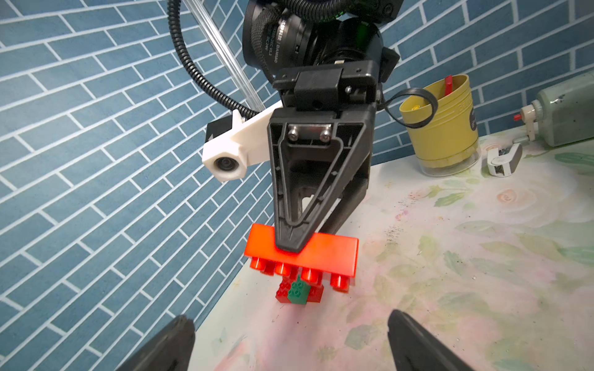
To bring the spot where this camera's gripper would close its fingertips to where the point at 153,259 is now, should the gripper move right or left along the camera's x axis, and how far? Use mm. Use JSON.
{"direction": "left", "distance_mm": 335}

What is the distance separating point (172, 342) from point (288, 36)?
0.200 metres

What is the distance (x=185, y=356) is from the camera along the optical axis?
84mm

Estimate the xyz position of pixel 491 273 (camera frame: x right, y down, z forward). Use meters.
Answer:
(0.264, 0.091, 0.272)

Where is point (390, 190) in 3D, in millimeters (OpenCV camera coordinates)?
(243, -17, 505)

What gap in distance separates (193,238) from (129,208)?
16.2 centimetres

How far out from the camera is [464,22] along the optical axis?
415 mm

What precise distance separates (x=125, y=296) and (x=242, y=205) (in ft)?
1.178

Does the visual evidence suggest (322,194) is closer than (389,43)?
Yes

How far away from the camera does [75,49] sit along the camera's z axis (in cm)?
46.6

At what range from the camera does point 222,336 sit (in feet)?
1.490

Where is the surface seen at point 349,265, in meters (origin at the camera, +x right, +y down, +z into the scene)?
(0.033, 0.035, 0.115)

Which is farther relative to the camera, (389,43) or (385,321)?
(389,43)

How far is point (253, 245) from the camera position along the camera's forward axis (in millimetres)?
131

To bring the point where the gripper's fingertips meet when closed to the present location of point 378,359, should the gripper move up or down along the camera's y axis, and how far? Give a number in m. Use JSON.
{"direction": "down", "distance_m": 0.145}

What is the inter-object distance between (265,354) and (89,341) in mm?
368

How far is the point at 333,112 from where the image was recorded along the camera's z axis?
0.418 feet

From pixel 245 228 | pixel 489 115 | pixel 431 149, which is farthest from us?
pixel 245 228

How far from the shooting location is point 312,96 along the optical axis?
127mm

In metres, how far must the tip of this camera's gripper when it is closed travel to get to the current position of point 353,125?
0.100

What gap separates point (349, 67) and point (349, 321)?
33.2 centimetres

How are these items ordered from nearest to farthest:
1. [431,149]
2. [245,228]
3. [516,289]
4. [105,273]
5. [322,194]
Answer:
1. [322,194]
2. [516,289]
3. [431,149]
4. [105,273]
5. [245,228]

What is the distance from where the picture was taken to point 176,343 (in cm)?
7.8

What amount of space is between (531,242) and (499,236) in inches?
1.20

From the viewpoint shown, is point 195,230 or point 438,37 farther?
point 195,230

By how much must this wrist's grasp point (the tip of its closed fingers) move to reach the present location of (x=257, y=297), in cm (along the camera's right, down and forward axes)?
(-7.7, 16.6, 39.2)

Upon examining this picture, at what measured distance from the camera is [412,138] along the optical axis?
449 millimetres
